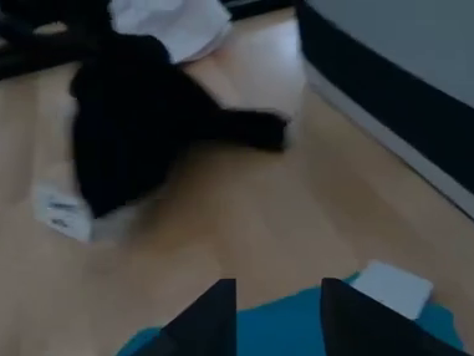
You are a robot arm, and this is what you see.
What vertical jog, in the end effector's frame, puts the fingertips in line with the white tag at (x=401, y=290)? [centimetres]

Shift 5.6 centimetres down.

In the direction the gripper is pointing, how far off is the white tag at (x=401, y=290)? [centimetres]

Around 10.0 centimetres forward.

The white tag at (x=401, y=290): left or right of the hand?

From what I can see, right.

